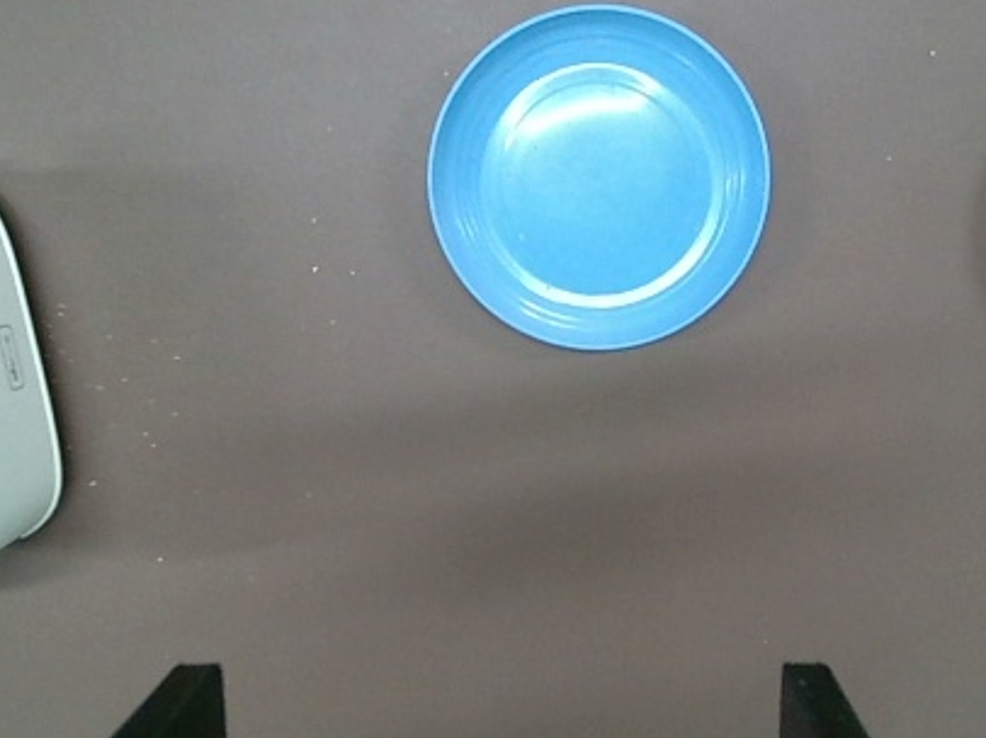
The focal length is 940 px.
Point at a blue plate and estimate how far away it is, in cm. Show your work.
Position in the image: (598, 151)
Edge pixels: (478, 298), (720, 56)
Size in pixels = √((720 - 478)² + (298 - 56)²) = 342 px
Actual size ≈ 19.9 cm
Distance from the camera = focal length · actual size / size in pixels = 940 · 19.9 / 342 = 54.7 cm
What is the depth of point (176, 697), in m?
0.136
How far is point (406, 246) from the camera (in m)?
0.573
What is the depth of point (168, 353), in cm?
58.0
